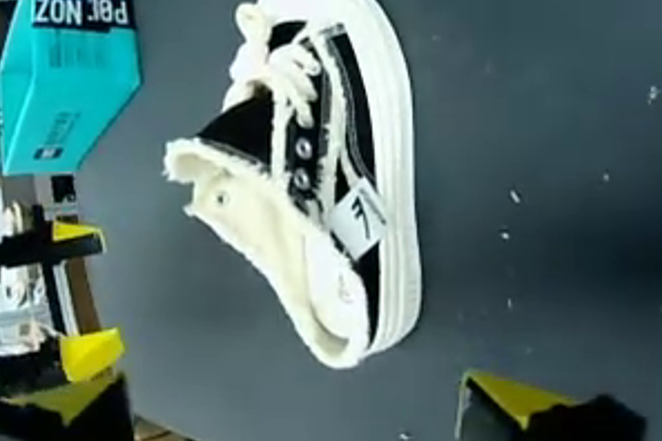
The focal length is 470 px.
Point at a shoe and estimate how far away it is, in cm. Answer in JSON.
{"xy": [324, 192], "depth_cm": 24.6}
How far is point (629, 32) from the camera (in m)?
0.18
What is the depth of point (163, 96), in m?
0.53
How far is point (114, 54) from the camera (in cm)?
55.2
